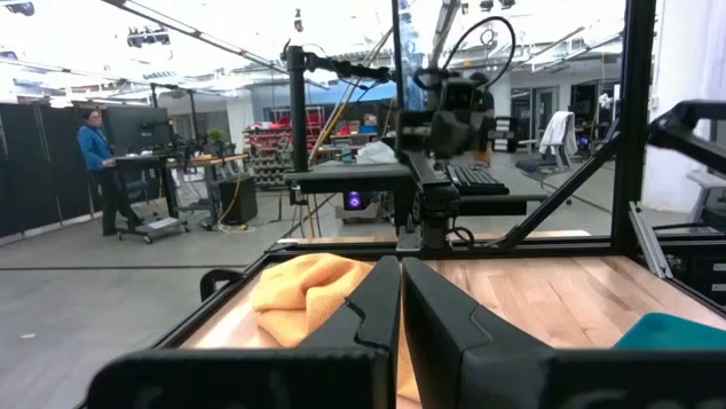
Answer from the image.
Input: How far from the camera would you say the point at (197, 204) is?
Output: Around 4.44 metres.
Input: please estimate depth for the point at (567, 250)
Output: Around 0.78 metres.
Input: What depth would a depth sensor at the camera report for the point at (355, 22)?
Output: Around 4.58 metres.
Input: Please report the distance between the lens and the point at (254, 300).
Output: Around 0.56 metres.
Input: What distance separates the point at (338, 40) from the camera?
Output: Around 4.67 metres.
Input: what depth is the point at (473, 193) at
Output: Around 1.14 metres.
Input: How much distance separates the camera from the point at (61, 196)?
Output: Around 4.21 metres.
